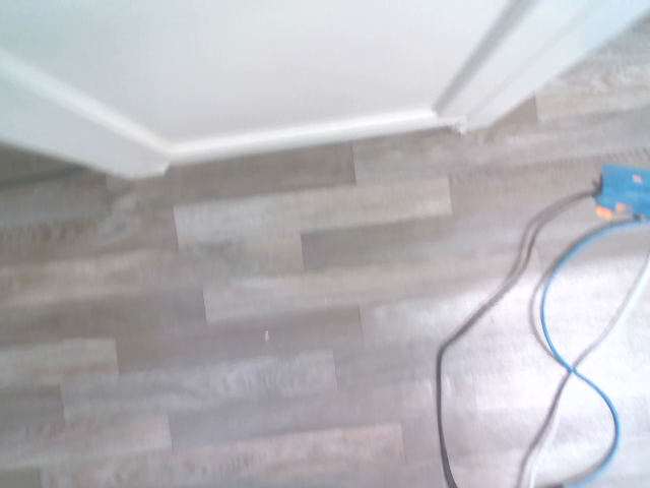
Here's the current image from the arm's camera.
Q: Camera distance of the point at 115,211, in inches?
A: 38 in
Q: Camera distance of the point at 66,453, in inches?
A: 39 in
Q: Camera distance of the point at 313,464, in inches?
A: 39 in
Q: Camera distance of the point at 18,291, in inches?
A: 39 in
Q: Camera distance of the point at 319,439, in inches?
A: 39 in
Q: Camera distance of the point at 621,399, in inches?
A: 38 in
